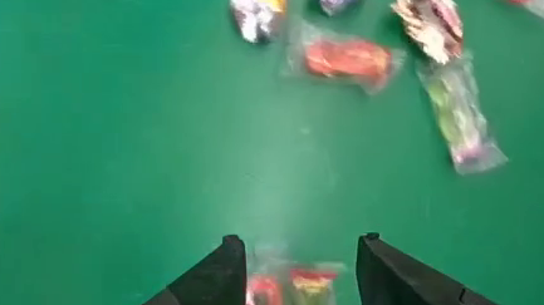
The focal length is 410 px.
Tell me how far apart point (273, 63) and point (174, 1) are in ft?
0.216

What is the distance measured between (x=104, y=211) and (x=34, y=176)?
0.127ft

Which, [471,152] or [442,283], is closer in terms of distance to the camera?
[442,283]

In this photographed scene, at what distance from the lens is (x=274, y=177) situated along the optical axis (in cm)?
22.8

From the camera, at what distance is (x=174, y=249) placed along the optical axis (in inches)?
8.21

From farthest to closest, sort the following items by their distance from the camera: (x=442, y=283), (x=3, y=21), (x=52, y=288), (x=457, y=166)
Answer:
1. (x=457, y=166)
2. (x=3, y=21)
3. (x=52, y=288)
4. (x=442, y=283)

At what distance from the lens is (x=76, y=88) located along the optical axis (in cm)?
21.5

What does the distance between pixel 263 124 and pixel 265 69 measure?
3.3cm

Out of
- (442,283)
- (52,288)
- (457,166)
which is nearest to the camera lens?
(442,283)

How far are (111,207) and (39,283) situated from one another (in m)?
0.049

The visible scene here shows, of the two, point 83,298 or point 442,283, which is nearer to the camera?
point 442,283

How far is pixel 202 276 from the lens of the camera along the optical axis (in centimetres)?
7.9

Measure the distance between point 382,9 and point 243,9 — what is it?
0.303 feet

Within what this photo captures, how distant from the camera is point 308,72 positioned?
0.800 feet

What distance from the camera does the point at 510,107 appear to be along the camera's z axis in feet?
0.888

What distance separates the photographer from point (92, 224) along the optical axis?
20.3cm

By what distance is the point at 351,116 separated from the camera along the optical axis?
24.5 cm

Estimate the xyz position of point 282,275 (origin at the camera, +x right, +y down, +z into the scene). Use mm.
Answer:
(5, 66, 215)

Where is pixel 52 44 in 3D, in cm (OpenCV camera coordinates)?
(-11.6, -5.7, 21.7)

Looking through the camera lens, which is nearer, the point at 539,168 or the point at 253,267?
the point at 253,267

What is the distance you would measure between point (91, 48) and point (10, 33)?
0.040 meters

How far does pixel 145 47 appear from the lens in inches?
8.95

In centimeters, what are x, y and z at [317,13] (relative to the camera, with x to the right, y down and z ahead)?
(2.7, -8.4, 25.4)
